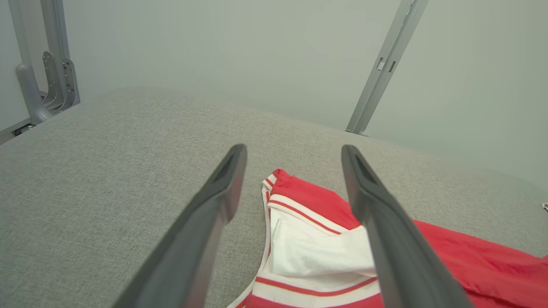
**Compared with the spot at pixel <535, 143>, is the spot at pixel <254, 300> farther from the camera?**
no

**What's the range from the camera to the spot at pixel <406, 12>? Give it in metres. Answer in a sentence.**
The spot at pixel <406, 12> lies at roughly 0.518 m from the camera.

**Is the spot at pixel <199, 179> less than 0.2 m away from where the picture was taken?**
no

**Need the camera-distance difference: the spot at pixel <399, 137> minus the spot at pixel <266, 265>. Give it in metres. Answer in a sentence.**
The depth of the spot at pixel <399, 137> exceeds that of the spot at pixel <266, 265> by 0.501 m.

